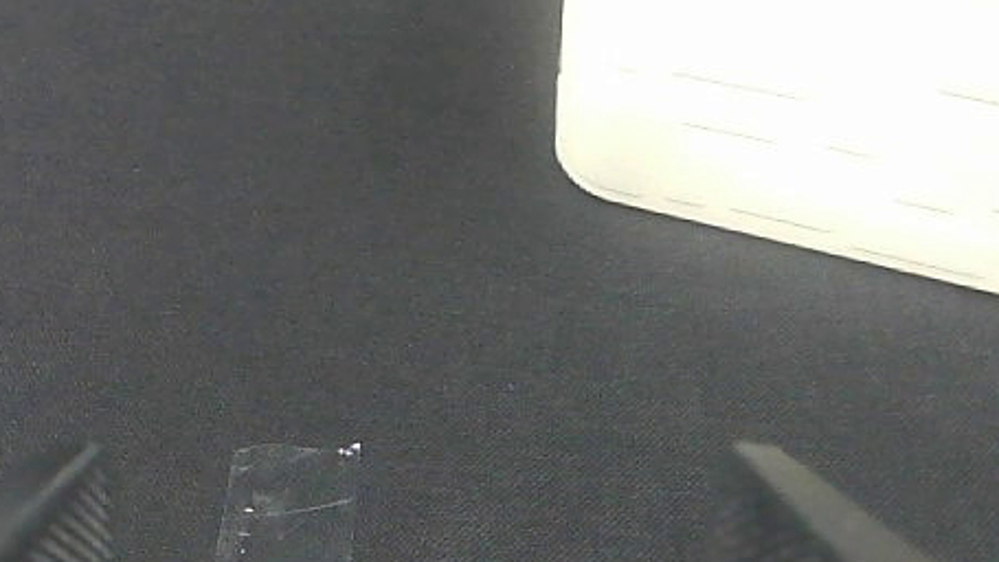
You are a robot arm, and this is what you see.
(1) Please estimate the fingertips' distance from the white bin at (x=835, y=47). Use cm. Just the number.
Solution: 28
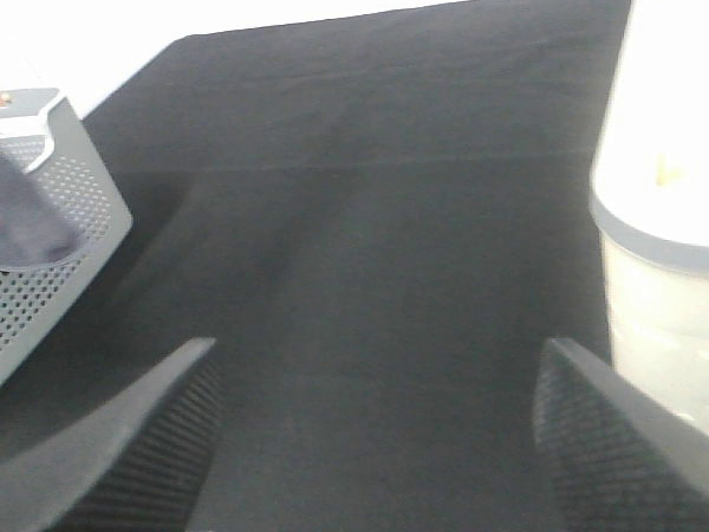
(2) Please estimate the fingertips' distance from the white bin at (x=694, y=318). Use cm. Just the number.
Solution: 22
